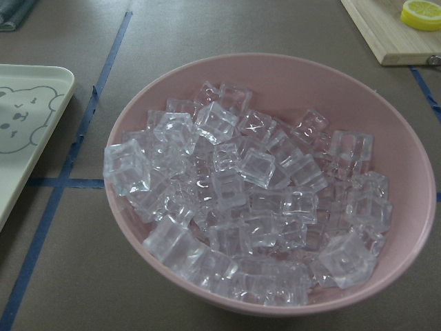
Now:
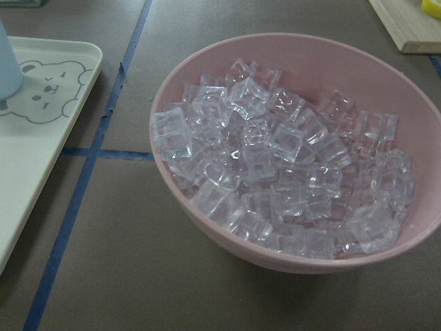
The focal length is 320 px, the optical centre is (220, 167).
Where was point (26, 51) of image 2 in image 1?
out of view
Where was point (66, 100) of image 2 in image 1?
[35, 127]
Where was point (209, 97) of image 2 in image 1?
[172, 124]
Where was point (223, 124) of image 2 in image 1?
[188, 152]
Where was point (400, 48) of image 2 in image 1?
[380, 61]
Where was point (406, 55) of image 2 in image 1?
[387, 67]
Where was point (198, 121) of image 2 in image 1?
[159, 150]
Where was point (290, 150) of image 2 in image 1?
[261, 176]
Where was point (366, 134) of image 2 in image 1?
[341, 154]
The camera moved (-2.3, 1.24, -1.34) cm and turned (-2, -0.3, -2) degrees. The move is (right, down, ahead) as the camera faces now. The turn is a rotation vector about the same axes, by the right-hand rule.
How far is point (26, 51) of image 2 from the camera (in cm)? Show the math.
Match in image 1: out of view, so can't triangulate
Depth: about 39.6 cm
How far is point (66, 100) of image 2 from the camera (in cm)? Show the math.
Match in image 1: (35, 127)
Lens distortion: small
Without the rotation = (35, 127) rotated by (2, 0.3, 2) degrees = (38, 109)
Shift in x = 38 - 66 = -28 px
Pixels from centre = 38 - 220 = -182 px
Depth = (focal length * move right - pixels from centre * move ahead) / shift = (320 * (-2.3) - (-182) * (-1.34)) / (-28) = (-736 - 243.88) / (-28) = -979.88 / (-28) = 35.0 cm
